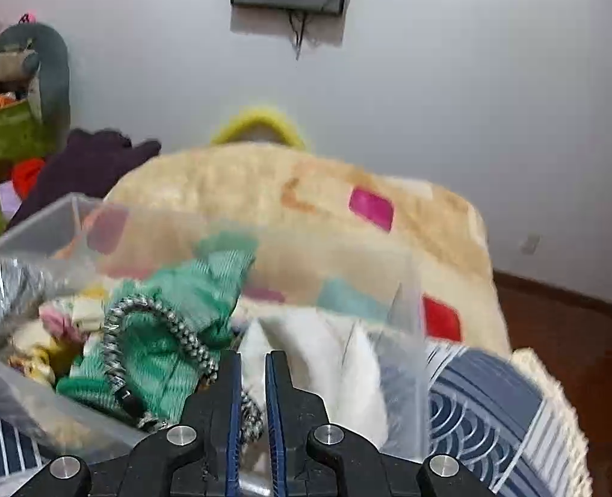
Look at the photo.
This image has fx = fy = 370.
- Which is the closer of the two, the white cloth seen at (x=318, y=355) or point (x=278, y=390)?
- point (x=278, y=390)
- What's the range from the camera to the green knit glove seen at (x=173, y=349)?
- 13.5 cm
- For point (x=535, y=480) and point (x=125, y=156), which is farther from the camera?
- point (x=125, y=156)
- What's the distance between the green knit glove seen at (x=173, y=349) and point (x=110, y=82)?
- 158.6 cm
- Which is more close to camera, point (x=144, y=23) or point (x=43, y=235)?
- point (x=43, y=235)
